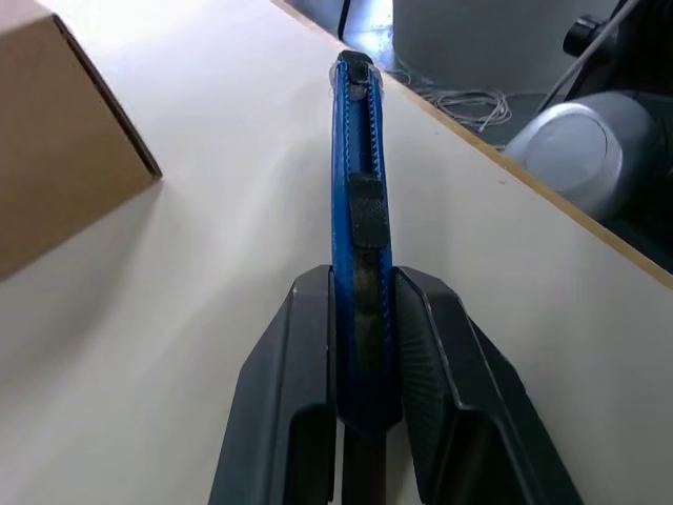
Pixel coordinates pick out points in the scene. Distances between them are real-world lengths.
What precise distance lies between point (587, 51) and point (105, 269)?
1.251 feet

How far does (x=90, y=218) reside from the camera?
15.3 cm

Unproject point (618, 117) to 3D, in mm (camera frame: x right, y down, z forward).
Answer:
(185, -88, 265)

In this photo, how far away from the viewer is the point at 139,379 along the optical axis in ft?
0.354

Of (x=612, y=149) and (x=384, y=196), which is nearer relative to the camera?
(x=384, y=196)

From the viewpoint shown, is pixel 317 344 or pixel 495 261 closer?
pixel 317 344

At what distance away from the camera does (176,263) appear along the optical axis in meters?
0.132

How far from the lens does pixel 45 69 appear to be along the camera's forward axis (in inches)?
4.76

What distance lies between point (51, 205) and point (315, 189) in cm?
9.1

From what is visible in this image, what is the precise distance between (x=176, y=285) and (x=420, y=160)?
0.090 m

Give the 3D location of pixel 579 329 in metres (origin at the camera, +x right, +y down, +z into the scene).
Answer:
(0.060, 0.019, 0.100)

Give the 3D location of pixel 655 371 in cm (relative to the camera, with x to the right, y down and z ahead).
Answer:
(7.2, 2.7, 9.2)

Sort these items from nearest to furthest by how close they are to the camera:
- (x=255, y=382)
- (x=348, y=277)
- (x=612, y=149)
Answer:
(x=255, y=382), (x=348, y=277), (x=612, y=149)

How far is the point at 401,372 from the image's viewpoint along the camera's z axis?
0.081 meters

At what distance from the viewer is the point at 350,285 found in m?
0.092

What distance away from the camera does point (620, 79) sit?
0.355 m

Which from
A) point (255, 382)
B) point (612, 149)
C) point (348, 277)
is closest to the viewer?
point (255, 382)

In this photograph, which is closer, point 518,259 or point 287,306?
point 287,306

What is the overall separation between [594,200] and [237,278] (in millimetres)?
257

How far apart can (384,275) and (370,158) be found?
41 mm

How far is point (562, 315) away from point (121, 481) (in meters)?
0.111

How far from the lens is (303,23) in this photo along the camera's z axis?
0.740 feet

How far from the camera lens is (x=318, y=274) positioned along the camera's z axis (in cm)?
9.1
